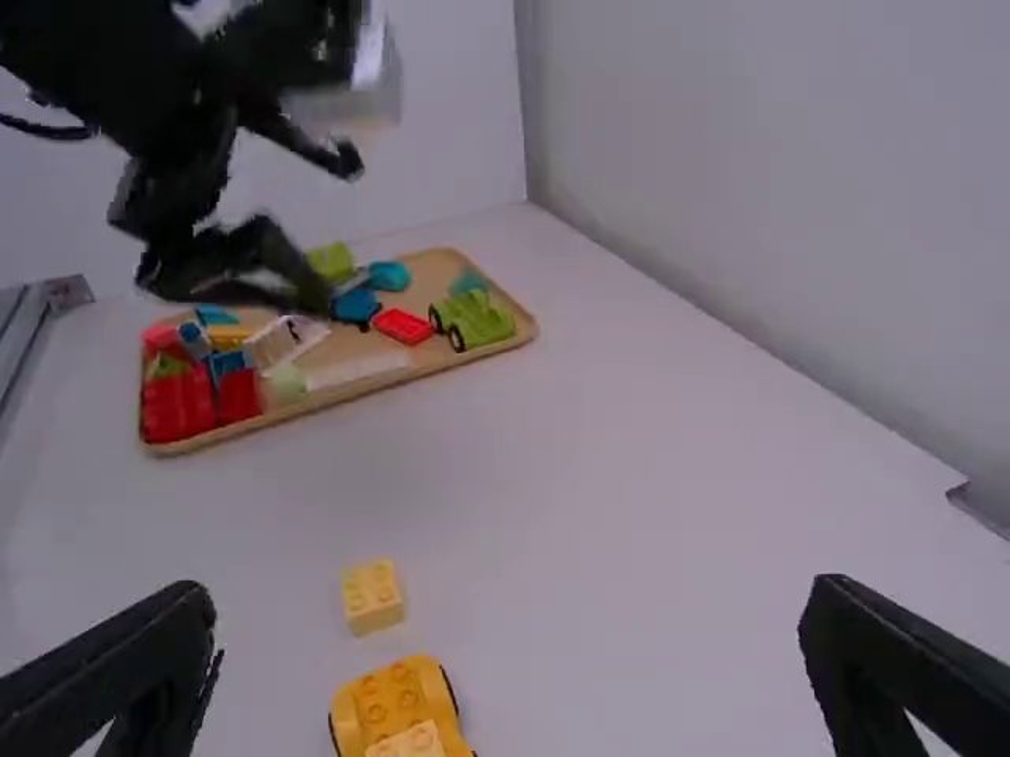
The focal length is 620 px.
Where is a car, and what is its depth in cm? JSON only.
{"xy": [471, 319], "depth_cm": 61.5}
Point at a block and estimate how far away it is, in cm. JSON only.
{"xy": [373, 600], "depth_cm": 36.0}
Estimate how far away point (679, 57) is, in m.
0.60
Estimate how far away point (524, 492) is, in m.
0.45
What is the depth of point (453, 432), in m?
0.51
